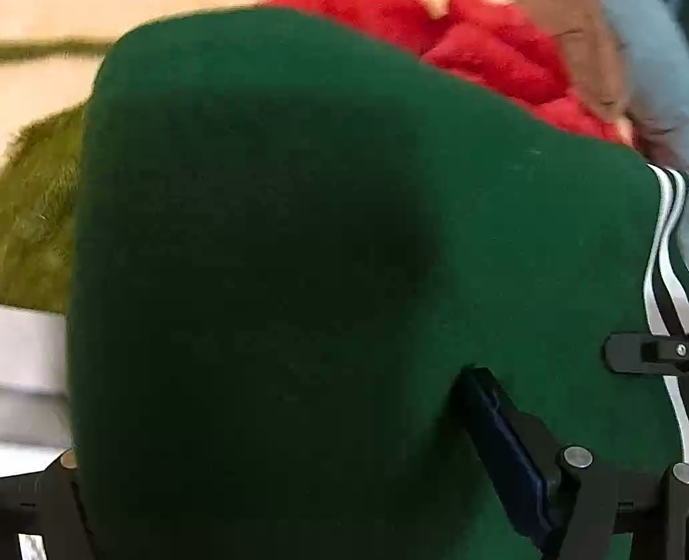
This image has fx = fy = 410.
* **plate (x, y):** not in view
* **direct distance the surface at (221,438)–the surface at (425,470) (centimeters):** 5
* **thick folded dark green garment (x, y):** (321,207)
